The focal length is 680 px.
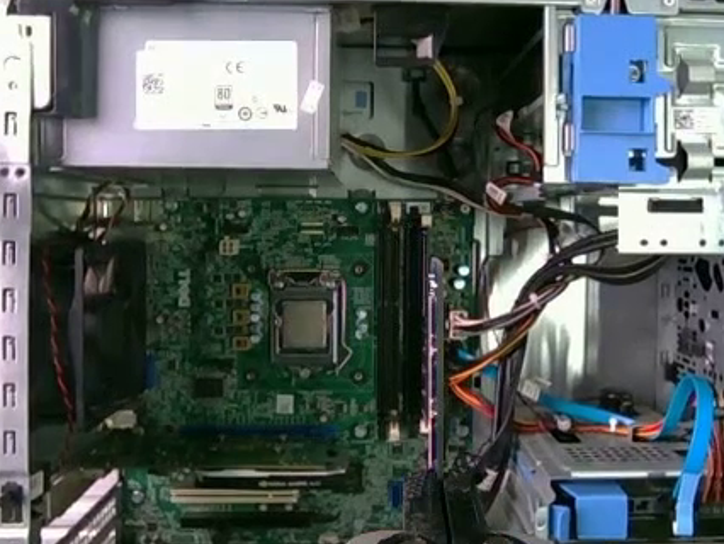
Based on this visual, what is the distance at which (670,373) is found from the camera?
486 millimetres

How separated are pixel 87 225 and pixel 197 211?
0.292 ft

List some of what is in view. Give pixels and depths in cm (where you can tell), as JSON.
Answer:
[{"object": "ram", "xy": [435, 364]}, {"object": "green motherboard", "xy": [216, 332], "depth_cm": 47.9}]

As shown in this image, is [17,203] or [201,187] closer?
[17,203]

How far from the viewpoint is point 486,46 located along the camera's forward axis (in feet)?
1.48

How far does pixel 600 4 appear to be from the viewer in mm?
314

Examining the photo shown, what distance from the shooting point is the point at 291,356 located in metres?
0.47

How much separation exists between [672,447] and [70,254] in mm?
348

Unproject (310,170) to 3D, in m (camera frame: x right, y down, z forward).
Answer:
(-0.026, -0.051, 0.341)

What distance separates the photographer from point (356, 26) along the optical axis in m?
0.39

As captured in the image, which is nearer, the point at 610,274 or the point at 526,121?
the point at 610,274

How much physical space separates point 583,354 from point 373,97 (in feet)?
0.80

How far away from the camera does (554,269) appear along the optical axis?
0.41 m

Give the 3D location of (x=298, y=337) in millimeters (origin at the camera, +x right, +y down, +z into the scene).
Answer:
(-43, 45, 473)

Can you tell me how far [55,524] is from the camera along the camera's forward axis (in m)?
0.38

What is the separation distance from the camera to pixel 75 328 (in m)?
0.34

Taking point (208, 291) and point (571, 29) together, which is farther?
point (208, 291)

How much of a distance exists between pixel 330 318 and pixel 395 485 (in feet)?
0.41
